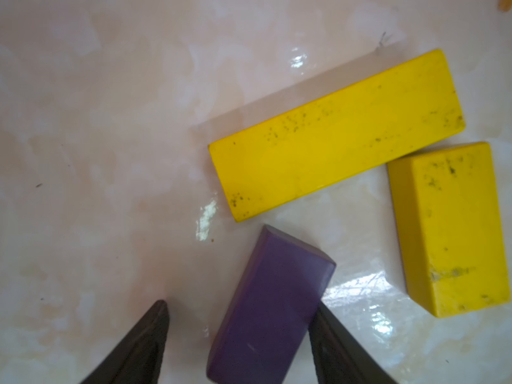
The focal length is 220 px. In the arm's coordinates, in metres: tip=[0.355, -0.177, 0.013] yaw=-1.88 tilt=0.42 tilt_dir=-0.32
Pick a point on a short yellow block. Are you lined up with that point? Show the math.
Short yellow block: at (448, 229)
Going straight down, the gripper lands at: (240, 310)
Gap right in the image ≈ 0.079 m
Gap up in the image ≈ 0.037 m
Image right, in the arm's axes = (cos(yaw), sin(yaw)) = (cos(-1.88), sin(-1.88)) = (-0.304, -0.953)
Image up, in the arm's axes = (-sin(yaw), cos(yaw)) = (0.953, -0.304)
Move = gap right × image right + gap up × image up = 0.079 × (-0.304, -0.953) + 0.037 × (0.953, -0.304) = (0.011, -0.087) m
Target = tip + move = (0.355, -0.177) + (0.011, -0.087) = (0.366, -0.264) m
Length of the move = √(0.011² + (-0.087)²) = 0.088 m
Lined up (within 0.02 m)? 0.088 ≥ 0.02, so no
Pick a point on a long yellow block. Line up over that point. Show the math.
Long yellow block: at (335, 133)
Going straight down, the gripper lands at: (240, 310)
Gap right in the image ≈ 0.034 m
Gap up in the image ≈ 0.070 m
Image right, in the arm's axes = (cos(yaw), sin(yaw)) = (cos(-1.88), sin(-1.88)) = (-0.304, -0.953)
Image up, in the arm's axes = (-sin(yaw), cos(yaw)) = (0.953, -0.304)
Move = gap right × image right + gap up × image up = 0.034 × (-0.304, -0.953) + 0.070 × (0.953, -0.304) = (0.056, -0.054) m
Target = tip + move = (0.355, -0.177) + (0.056, -0.054) = (0.411, -0.231) m
Length of the move = √(0.056² + (-0.054)²) = 0.078 m
Lined up before moving (within 0.02 m)? 0.078 ≥ 0.02, so no
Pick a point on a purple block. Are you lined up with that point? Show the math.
Purple block: at (271, 299)
Going straight down, the gripper lands at: (240, 310)
Gap right in the image ≈ 0.012 m
Gap up in the image ≈ 0.012 m
Image right, in the arm's axes = (cos(yaw), sin(yaw)) = (cos(-1.88), sin(-1.88)) = (-0.304, -0.953)
Image up, in the arm's axes = (-sin(yaw), cos(yaw)) = (0.953, -0.304)
Move = gap right × image right + gap up × image up = 0.012 × (-0.304, -0.953) + 0.012 × (0.953, -0.304) = (0.008, -0.015) m
Target = tip + move = (0.355, -0.177) + (0.008, -0.015) = (0.363, -0.192) m
Length of the move = √(0.008² + (-0.015)²) = 0.017 m
Lined up (within 0.02 m)? 0.017 < 0.02, so yes
